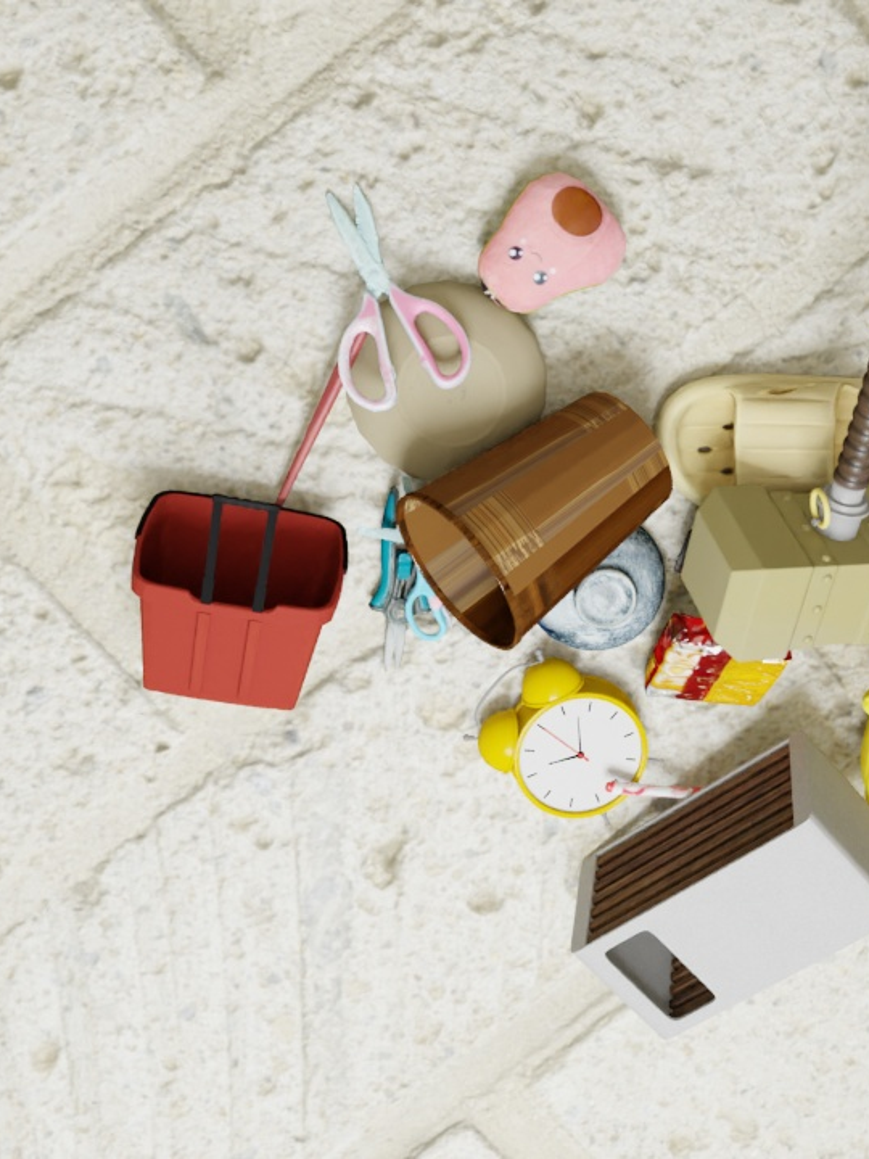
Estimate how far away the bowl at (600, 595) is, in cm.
114.8
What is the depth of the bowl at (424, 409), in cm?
109.1
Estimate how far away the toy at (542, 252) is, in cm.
107.5
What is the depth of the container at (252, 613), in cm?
104.3
